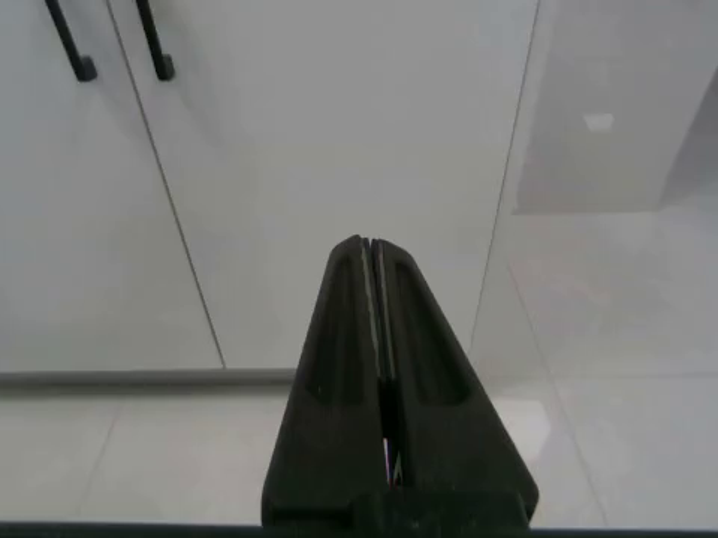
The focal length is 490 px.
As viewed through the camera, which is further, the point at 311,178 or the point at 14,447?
the point at 14,447

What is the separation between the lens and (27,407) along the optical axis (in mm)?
852

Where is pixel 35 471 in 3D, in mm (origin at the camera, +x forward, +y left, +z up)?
(766, 526, -329)

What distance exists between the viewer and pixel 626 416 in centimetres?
85.4

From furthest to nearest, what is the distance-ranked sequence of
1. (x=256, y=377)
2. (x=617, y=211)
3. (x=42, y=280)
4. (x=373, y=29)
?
1. (x=617, y=211)
2. (x=256, y=377)
3. (x=42, y=280)
4. (x=373, y=29)

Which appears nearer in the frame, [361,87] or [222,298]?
[361,87]

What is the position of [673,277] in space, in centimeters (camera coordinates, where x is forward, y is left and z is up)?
(109.4, -67.6, -1.7)

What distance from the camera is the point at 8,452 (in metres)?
0.792

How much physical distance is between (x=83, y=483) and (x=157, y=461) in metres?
0.117

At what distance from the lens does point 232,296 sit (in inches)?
27.24

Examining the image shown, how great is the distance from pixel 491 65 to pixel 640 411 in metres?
0.677

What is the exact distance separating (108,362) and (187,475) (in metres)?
0.225

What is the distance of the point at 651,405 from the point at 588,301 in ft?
0.806

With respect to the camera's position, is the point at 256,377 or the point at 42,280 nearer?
the point at 42,280

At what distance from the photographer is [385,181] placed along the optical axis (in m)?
0.575

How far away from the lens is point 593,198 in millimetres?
1296

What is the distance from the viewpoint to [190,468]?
2.533ft

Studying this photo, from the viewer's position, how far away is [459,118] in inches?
20.78

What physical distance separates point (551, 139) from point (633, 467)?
0.733m

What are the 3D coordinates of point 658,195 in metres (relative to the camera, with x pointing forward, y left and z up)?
(1.288, -0.760, 0.189)

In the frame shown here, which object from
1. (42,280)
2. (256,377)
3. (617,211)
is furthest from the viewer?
(617,211)

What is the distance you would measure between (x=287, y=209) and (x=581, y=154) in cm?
89.9

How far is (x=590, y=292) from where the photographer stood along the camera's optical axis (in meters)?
1.067
